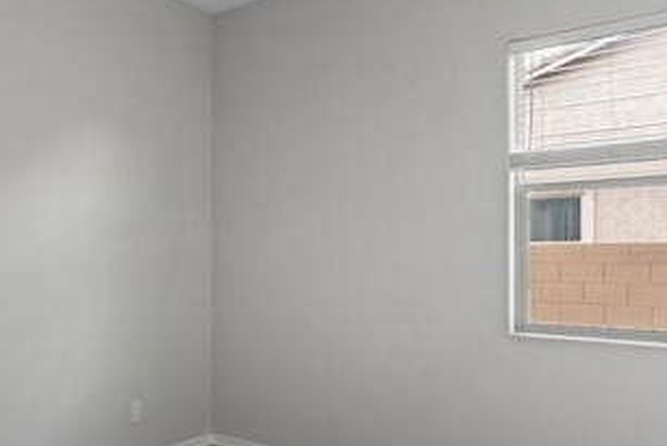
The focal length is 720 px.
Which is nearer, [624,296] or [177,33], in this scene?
[624,296]

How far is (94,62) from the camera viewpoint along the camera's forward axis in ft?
12.5

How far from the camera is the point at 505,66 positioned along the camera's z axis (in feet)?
11.9

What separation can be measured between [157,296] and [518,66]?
2283 mm

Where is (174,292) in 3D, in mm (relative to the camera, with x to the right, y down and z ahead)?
(-972, 425, 4320)

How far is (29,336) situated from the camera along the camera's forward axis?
11.1ft

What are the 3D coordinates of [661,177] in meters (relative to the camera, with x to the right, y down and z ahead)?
(1.32, -0.18, 3.31)

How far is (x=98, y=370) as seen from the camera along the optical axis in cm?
377

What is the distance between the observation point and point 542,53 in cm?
361

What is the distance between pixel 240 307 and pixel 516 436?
1770 millimetres

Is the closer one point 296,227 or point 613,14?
point 613,14

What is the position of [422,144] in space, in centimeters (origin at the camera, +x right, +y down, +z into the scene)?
(43, -39, 384)

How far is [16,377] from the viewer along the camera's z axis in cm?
330

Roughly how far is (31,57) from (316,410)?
97.1 inches

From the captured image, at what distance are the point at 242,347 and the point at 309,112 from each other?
1.49 meters

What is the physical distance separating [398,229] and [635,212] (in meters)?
1.08

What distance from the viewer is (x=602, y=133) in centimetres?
345

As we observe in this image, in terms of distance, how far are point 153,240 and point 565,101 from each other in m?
2.27

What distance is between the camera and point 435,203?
3.79m

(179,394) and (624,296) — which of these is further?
(179,394)

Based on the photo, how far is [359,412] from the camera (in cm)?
401
